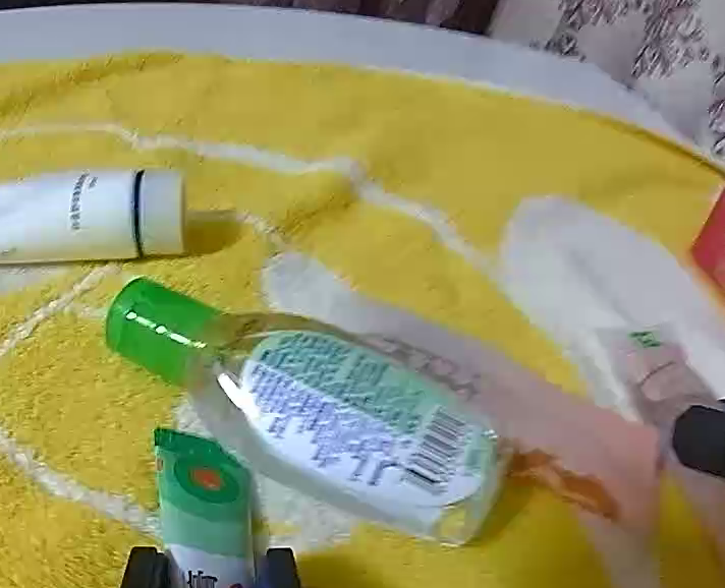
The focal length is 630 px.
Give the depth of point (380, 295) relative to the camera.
21 centimeters.

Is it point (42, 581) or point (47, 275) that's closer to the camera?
Point (42, 581).

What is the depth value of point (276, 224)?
22 centimeters.

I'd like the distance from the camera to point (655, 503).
17 centimeters.

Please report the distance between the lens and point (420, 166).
29 centimeters.

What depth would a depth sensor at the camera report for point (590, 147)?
39 centimeters.

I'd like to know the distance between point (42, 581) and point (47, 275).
10 centimeters.

